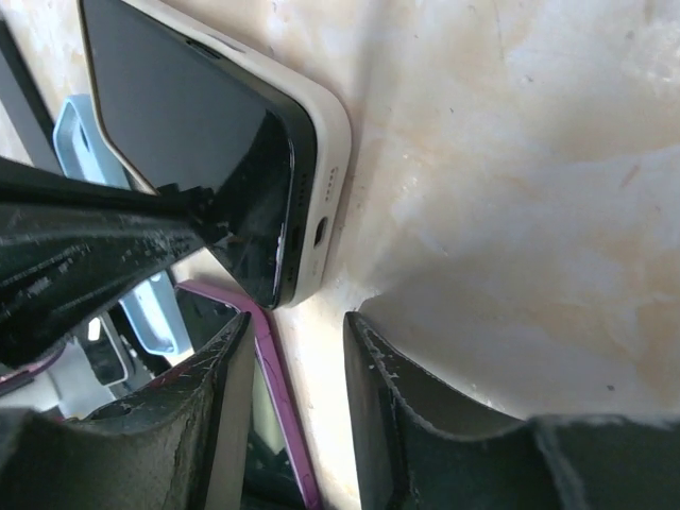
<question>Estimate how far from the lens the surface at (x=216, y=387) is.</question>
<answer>8.7 cm.</answer>
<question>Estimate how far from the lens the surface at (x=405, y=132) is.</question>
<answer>11.2 cm.</answer>
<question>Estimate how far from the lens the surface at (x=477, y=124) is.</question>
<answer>9.9 cm.</answer>
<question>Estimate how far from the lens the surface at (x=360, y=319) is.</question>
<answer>13.6 cm.</answer>
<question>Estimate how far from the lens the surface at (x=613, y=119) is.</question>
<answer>8.2 cm.</answer>
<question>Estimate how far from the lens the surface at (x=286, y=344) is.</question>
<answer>18.7 cm.</answer>
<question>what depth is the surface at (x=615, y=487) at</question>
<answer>3.2 cm.</answer>
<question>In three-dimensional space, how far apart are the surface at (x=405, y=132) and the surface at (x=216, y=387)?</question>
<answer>7.2 cm.</answer>
